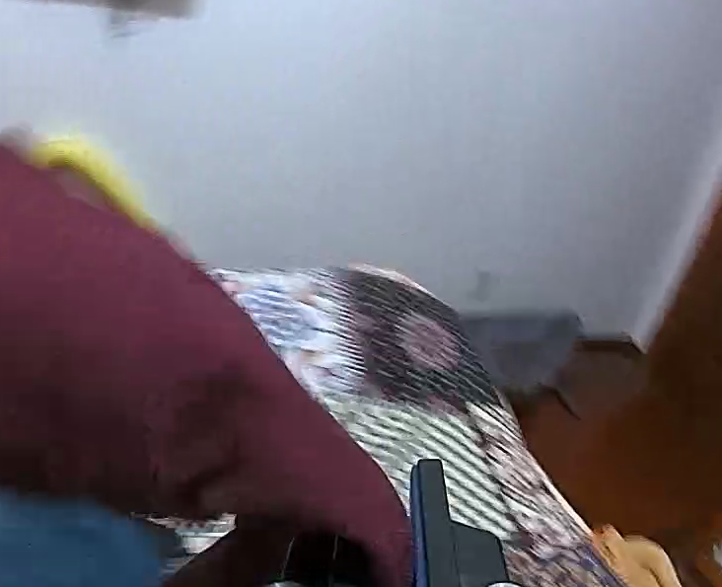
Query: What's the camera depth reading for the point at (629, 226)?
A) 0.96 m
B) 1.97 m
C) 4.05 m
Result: B
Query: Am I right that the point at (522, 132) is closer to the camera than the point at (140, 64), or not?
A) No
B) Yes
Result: A
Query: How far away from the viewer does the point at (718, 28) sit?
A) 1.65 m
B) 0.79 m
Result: A
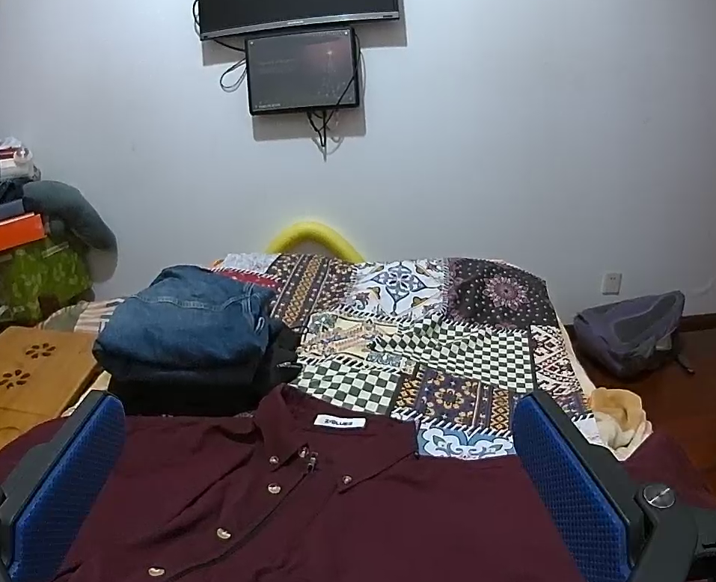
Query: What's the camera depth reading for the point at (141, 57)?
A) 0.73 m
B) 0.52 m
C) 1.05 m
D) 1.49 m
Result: D
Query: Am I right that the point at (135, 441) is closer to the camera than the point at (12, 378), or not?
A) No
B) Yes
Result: B
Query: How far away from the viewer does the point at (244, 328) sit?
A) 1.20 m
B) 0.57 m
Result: B
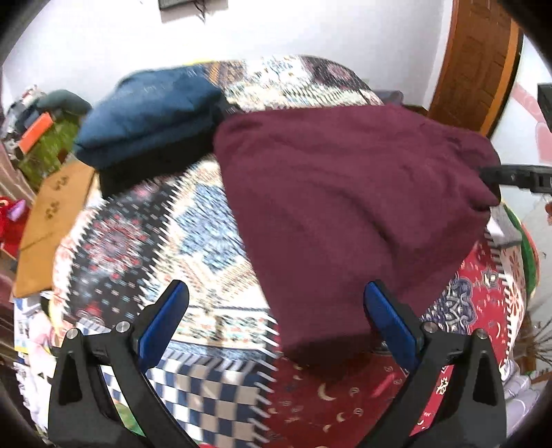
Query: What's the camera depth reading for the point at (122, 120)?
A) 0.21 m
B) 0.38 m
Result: A
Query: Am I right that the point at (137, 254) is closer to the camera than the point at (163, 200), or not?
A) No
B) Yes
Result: B
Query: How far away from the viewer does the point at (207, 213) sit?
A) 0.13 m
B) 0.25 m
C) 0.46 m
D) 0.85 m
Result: B
